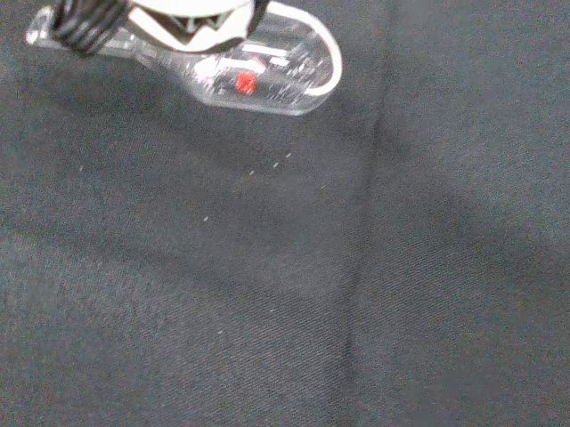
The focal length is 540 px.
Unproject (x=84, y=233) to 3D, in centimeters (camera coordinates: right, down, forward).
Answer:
(-6.6, 0.6, 17.7)

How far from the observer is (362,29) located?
0.233 meters

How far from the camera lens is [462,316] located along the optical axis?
0.195m

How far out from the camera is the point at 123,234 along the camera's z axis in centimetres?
17.9

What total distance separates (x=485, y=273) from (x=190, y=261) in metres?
0.109

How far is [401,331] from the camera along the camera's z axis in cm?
18.8

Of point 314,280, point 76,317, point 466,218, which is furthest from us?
point 466,218

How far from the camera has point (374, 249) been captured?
19.7cm

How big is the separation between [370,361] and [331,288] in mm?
27

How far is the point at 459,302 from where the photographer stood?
0.197 meters

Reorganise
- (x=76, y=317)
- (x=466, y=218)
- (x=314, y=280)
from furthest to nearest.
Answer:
(x=466, y=218), (x=314, y=280), (x=76, y=317)

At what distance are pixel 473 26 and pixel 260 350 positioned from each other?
0.174 m

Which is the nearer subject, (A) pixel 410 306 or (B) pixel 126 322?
(B) pixel 126 322

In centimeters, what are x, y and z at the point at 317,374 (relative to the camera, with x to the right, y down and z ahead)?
(1.0, 5.2, 17.7)

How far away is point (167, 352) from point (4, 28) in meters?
0.131

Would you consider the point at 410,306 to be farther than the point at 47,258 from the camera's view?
Yes

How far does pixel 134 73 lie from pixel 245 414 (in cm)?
12.6

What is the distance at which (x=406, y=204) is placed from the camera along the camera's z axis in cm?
20.7

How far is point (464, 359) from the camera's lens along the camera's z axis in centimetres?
18.9

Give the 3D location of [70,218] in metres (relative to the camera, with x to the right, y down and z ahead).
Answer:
(-0.070, 0.001, 0.177)

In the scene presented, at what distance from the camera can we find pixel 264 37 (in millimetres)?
205

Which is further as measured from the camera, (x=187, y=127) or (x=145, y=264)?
(x=187, y=127)

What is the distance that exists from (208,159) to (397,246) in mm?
76
